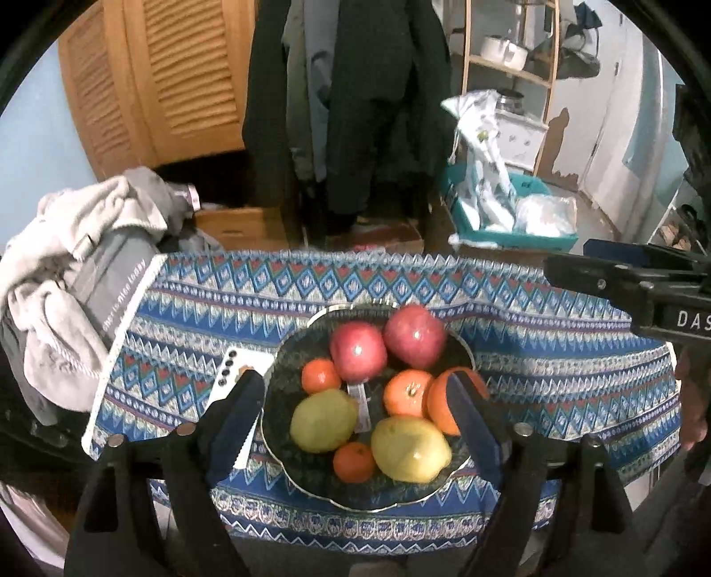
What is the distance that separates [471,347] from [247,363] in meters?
0.29

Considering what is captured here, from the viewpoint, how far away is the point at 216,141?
0.56 m

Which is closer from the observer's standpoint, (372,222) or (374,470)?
(374,470)

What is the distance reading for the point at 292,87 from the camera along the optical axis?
403mm

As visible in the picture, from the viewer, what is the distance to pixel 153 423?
0.27m

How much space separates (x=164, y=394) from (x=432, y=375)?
36.5cm

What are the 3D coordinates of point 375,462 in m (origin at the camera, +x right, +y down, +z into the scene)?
(0.022, 0.162, 0.236)

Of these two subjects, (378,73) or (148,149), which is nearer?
(378,73)

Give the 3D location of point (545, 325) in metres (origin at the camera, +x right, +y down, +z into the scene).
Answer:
(0.312, 0.041, 0.364)

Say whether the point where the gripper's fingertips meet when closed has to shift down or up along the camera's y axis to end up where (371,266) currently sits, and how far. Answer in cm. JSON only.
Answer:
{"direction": "up", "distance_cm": 8.5}

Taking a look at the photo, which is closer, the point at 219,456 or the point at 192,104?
the point at 219,456

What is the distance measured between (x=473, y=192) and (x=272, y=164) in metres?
0.47

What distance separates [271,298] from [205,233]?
0.63 m

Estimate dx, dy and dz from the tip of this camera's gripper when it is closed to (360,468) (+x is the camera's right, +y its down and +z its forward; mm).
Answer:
(6, 131, 101)

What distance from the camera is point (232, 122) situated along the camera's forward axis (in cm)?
52.4

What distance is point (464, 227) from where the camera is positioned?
1.771ft

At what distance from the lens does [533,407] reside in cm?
28.3

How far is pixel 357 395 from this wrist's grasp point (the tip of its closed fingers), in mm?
207

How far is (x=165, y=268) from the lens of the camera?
0.41m

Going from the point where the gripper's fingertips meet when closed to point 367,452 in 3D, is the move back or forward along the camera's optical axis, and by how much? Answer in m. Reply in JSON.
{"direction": "forward", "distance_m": 0.109}

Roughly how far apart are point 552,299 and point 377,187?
48.6cm

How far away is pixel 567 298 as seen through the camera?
1.256ft

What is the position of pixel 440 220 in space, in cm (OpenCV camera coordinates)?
(21.9, -19.9, 64.5)

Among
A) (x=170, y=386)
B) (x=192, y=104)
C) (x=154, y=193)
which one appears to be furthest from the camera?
(x=154, y=193)

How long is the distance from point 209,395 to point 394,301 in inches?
11.37

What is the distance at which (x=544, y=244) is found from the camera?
1.721 ft

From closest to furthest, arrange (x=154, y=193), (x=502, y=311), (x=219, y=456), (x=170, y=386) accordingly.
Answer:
(x=219, y=456) → (x=170, y=386) → (x=502, y=311) → (x=154, y=193)
